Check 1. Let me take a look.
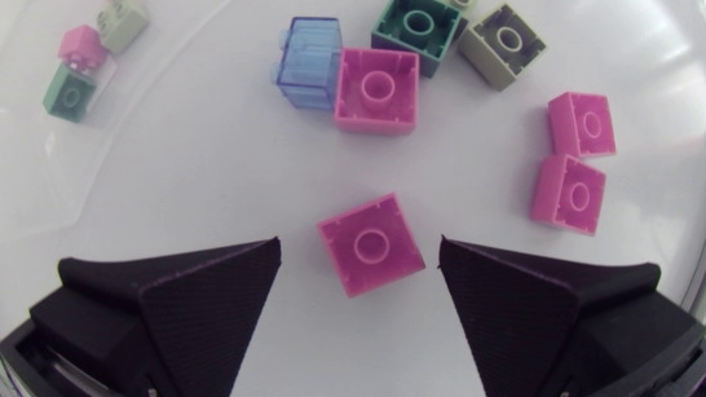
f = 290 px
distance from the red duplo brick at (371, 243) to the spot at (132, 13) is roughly 191 millimeters
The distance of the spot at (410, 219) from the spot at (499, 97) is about 75 millimeters.
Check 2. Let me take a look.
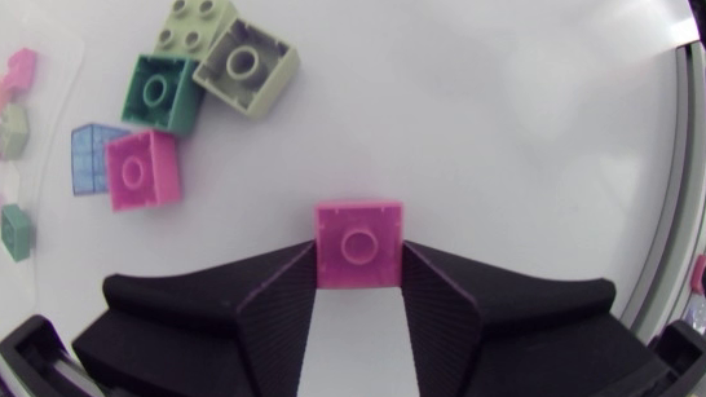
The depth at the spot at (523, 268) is 131 millimeters.
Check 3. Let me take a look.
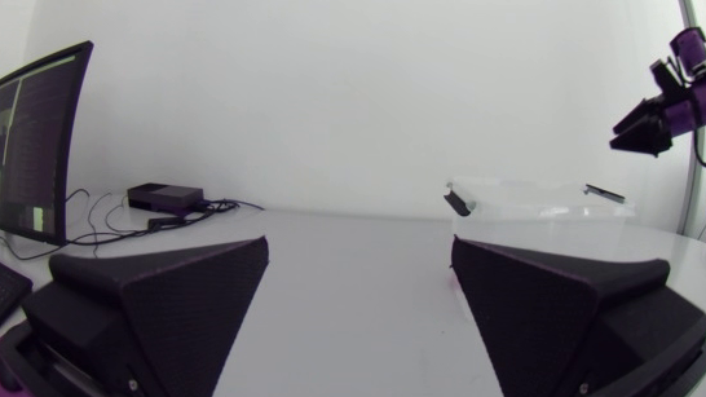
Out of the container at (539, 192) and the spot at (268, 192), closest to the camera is the container at (539, 192).
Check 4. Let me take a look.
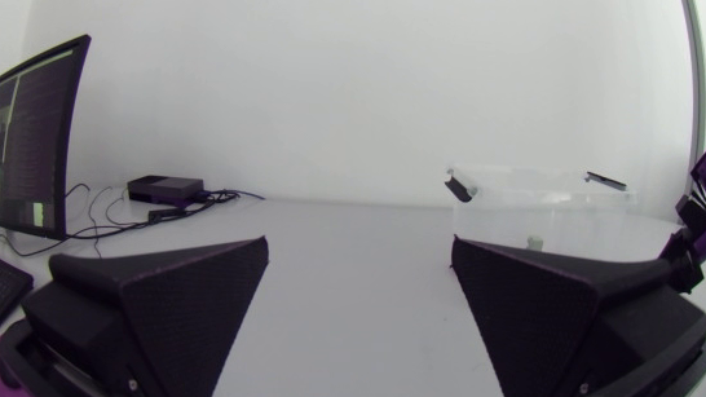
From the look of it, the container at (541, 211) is 293 millimeters from the camera.
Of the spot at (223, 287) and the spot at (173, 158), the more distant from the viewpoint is the spot at (173, 158).
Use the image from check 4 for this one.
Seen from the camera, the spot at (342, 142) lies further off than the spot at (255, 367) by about 516 millimeters.
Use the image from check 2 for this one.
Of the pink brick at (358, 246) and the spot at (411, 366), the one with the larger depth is the spot at (411, 366).
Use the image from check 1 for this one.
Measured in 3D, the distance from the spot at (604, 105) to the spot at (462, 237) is 104 millimeters.
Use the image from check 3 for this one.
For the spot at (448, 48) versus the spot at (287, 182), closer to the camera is the spot at (448, 48).
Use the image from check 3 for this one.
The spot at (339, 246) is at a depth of 616 millimeters.
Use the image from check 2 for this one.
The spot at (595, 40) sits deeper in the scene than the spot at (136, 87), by 22 millimeters.
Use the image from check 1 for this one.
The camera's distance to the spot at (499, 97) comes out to 126 millimeters.
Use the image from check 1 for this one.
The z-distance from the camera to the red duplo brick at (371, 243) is 113 millimeters.
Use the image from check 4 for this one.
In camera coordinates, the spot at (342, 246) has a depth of 561 millimeters.
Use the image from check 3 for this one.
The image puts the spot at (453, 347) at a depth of 315 millimeters.
